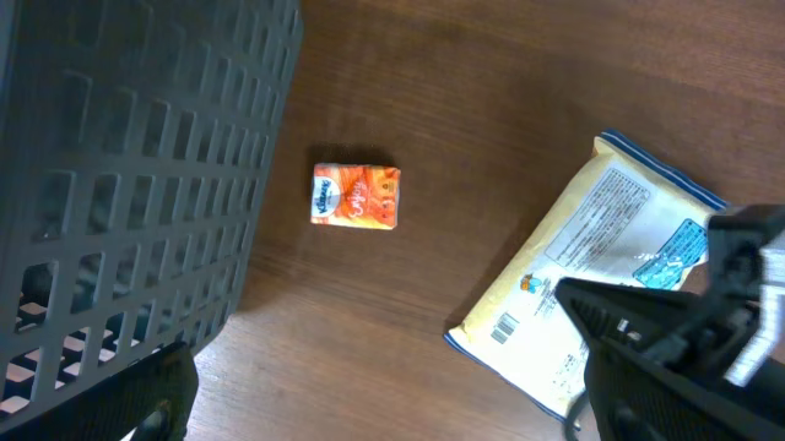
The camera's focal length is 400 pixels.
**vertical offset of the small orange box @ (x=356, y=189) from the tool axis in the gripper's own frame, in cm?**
down: 5.4 cm

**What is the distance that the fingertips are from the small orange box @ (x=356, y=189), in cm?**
25.6 cm

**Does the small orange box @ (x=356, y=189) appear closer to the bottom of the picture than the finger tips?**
no

